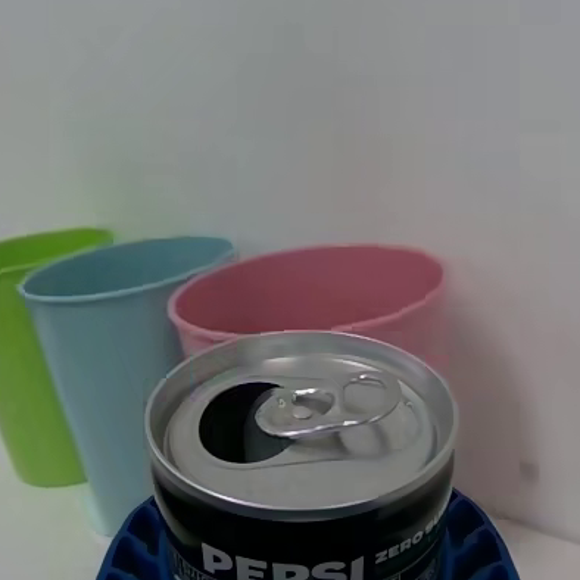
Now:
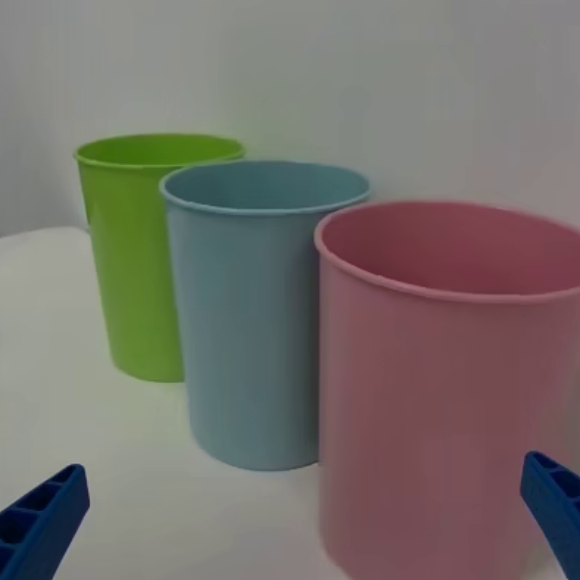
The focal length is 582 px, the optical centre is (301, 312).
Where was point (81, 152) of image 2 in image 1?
out of view
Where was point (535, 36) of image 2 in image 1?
[342, 85]
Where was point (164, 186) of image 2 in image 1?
[22, 287]
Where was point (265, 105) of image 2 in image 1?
[124, 190]
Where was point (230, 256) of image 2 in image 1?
[94, 344]
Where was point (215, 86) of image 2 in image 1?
[74, 180]
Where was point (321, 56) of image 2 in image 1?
[164, 135]
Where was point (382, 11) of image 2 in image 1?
[207, 85]
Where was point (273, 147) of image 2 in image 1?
[139, 229]
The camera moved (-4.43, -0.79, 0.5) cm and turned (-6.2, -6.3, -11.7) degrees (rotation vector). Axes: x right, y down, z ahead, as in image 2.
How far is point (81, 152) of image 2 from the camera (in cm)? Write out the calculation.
In image 1: out of view, so can't triangulate
Estimated depth: about 56.5 cm
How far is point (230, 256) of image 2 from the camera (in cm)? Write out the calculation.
In image 1: (94, 344)
Lens distortion: small
Corrected for the turn = (94, 344) rotated by (6.2, 6.3, 11.7) degrees = (167, 246)
Disparity in x = 167 - 230 = -63 px
Pixels from centre = 167 - 301 = -134 px
Depth = (focal length * move right - pixels from centre * move ahead) / disparity = (582 * (-4.43) - (-134) * 0.5) / (-63) = (-2578.26 - (-67)) / (-63) = -2511.26 / (-63) = 39.9 cm
